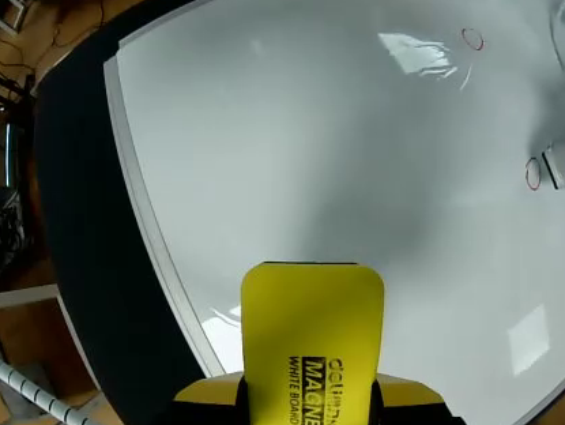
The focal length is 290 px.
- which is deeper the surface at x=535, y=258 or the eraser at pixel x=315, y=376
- The surface at x=535, y=258.
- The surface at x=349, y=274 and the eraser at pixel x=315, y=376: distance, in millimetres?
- 36 millimetres.
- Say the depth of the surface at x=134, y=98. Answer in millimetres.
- 238 millimetres.
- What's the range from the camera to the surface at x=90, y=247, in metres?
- 0.224 metres.
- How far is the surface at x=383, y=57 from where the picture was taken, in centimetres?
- 22.6 centimetres.
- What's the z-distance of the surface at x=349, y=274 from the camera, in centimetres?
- 8.8 centimetres.
